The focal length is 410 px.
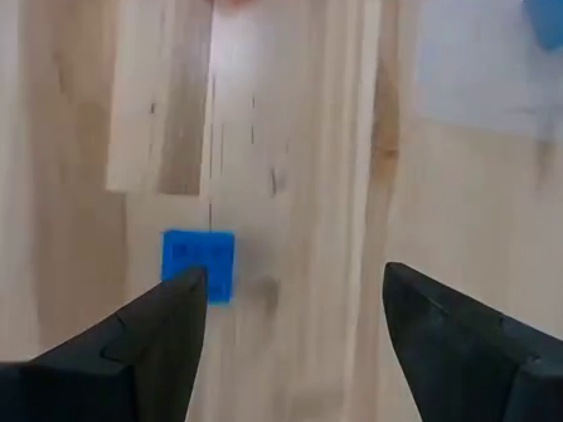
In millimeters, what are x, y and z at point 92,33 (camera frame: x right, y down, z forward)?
(-89, -84, 188)

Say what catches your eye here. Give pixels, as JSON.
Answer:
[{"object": "tiny blue cube", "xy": [198, 262]}]

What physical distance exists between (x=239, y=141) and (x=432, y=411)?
152 millimetres

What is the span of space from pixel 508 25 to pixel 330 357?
8.31 inches

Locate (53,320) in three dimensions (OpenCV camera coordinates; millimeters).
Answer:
(-108, 52, 186)

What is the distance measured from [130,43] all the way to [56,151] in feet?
0.20

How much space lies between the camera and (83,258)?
0.19 metres

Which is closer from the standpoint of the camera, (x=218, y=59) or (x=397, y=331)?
(x=397, y=331)

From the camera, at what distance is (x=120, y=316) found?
0.236 ft

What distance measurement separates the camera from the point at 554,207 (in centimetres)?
24.7

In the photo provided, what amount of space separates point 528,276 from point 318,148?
148 millimetres

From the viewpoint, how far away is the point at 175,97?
0.646 feet

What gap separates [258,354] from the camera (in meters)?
0.21

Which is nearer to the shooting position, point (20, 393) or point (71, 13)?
point (20, 393)

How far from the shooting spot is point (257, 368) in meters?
0.21

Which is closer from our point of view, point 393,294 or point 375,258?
point 393,294

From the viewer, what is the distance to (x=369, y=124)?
22.0 cm

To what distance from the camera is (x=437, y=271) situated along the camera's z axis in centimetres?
23.1
